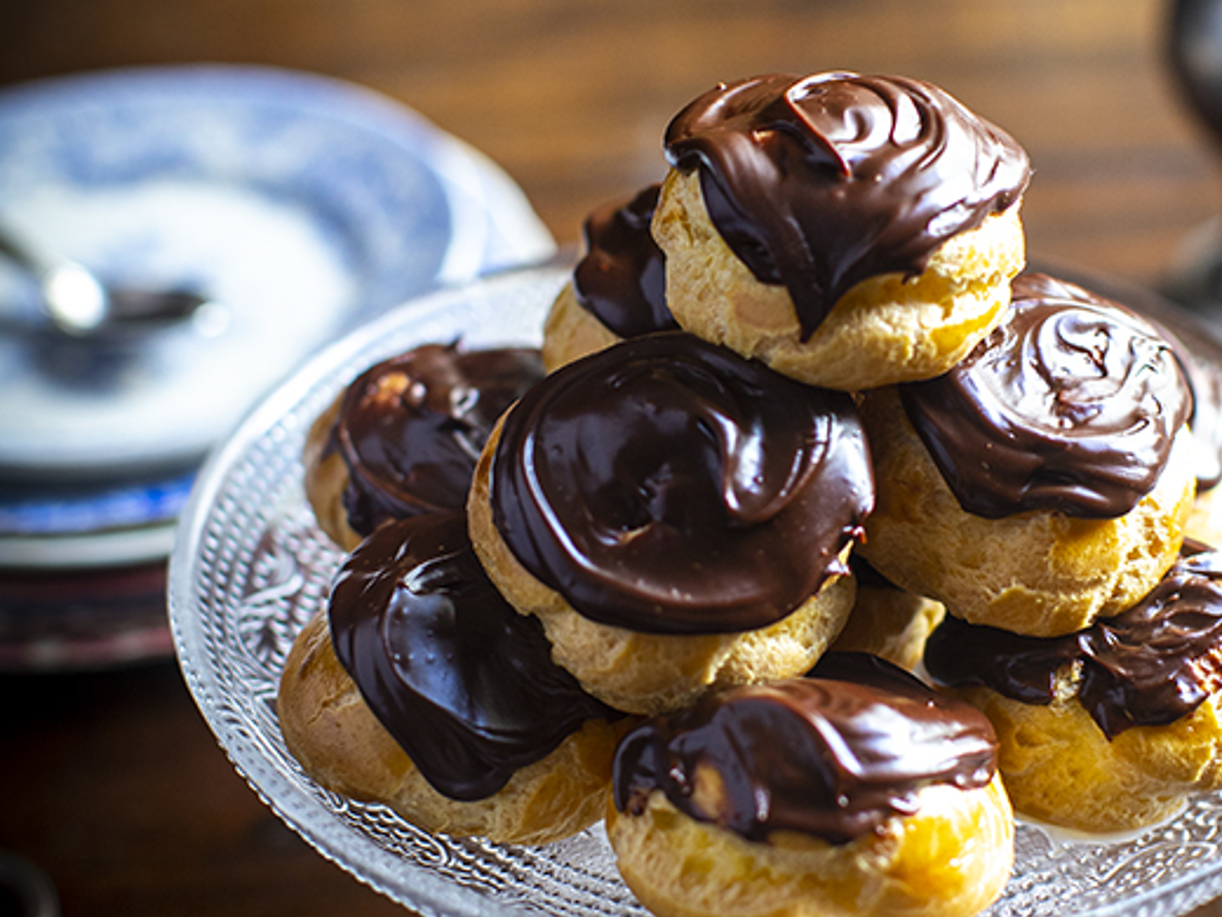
Estimate the distance from the camera to the golden brown pastry at 814,812. About 459 millimetres.
How much distance separates the camera from the stack of profiteroles at 795,539? About 463 millimetres.
Please tell me the depth of the glossy chocolate swirl at 680,487 as seen from the camera. About 466 millimetres.
How far from the camera would you say the surface at 687,643 is? About 470 millimetres.
Am I right that the surface at 1117,765 is closer to the camera than the surface at 856,22, or not? Yes.
Give me the depth of the surface at 459,574. About 491 millimetres.
Q: distance between the stack of profiteroles at 795,539 and the golden brown pastry at 814,812? About 42 millimetres.
